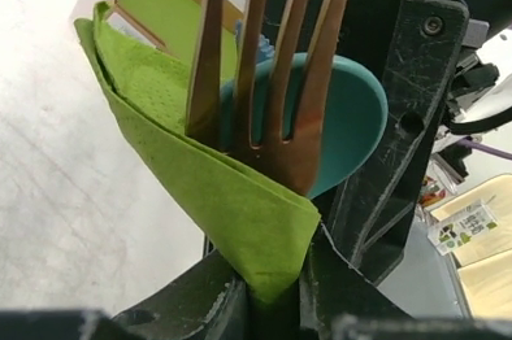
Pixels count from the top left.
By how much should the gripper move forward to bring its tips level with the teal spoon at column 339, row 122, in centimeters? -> Close to 0.7 cm.
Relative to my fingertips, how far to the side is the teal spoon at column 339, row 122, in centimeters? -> About 1.4 cm to the right, I think.
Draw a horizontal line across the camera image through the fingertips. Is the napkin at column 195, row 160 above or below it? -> The napkin at column 195, row 160 appears above the fingertips in the camera image.
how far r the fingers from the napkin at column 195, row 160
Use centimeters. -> The gap is 5.5 cm.
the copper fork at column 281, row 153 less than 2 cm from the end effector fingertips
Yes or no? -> no
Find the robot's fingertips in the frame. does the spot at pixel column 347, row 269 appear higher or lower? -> The spot at pixel column 347, row 269 is lower in the frame.
